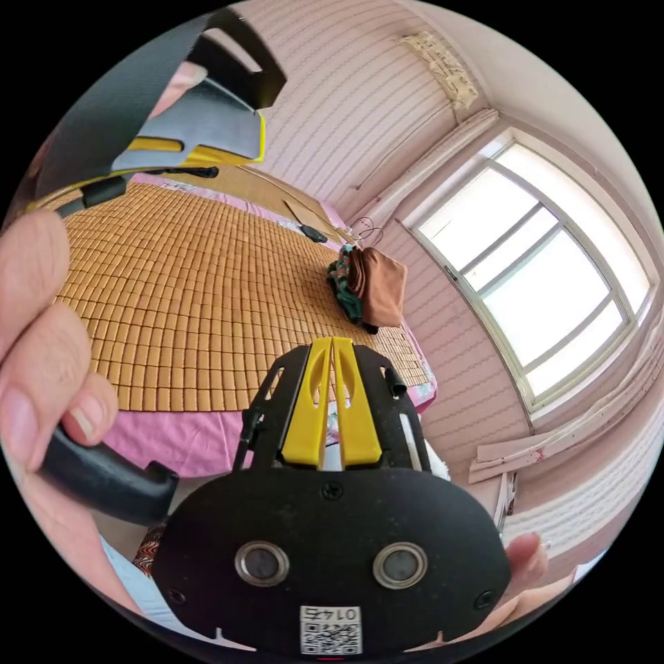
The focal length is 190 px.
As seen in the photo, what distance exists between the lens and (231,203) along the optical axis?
23.79 inches

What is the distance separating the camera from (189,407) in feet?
0.710

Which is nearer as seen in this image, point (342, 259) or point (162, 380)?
point (162, 380)

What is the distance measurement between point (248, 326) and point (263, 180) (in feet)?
4.238

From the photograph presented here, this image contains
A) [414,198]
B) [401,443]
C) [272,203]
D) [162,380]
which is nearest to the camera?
[401,443]

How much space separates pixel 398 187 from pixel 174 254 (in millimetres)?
1889

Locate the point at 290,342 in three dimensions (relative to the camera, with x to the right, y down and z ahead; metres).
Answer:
(-0.095, 0.006, 0.413)

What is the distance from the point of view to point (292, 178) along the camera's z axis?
1.241 m

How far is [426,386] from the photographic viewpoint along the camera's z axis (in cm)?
73.8

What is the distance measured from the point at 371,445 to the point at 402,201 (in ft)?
7.065

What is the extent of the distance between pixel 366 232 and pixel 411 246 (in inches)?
18.54

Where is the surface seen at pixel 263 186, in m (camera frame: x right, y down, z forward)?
(-0.435, -0.940, 0.928)

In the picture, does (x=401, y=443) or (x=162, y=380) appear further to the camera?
(x=162, y=380)

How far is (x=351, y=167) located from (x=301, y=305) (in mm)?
1630

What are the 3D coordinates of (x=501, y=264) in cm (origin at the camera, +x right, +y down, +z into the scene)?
(127.9, -56.9, 107.6)

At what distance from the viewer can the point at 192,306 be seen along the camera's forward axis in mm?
301

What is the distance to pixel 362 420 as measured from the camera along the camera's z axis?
7.0cm

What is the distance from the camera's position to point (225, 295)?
1.201 feet

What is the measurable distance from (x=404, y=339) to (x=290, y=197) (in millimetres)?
1137

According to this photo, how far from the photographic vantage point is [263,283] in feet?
1.526

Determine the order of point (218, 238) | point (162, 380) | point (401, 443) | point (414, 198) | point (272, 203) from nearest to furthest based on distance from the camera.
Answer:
1. point (401, 443)
2. point (162, 380)
3. point (218, 238)
4. point (272, 203)
5. point (414, 198)

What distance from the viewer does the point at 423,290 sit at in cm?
148.8
